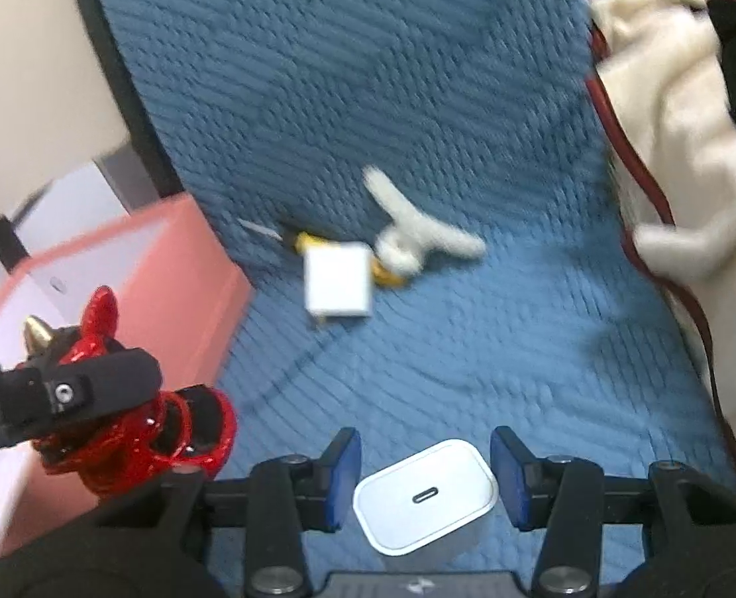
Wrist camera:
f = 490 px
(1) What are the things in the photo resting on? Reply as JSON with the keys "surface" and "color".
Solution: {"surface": "textured fabric", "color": "blue"}
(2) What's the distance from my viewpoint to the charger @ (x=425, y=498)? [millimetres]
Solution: 123 mm.
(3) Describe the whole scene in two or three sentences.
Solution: A gripper with blue-tipped jaws holds a white, rounded block with a small slot over a blue textured fabric. Further back are a white cube, a yellow and black item with a thin metal shaft, and a fuzzy white object with several arms. A pink bin and a shiny red sequined item are on the left, and cream fabric with a dark red trim is on the right.
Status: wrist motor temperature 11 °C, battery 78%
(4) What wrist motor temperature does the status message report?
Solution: 11 °C
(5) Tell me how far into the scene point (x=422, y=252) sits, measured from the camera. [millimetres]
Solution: 396 mm.
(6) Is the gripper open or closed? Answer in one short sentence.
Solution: The gripper is closed on an object.
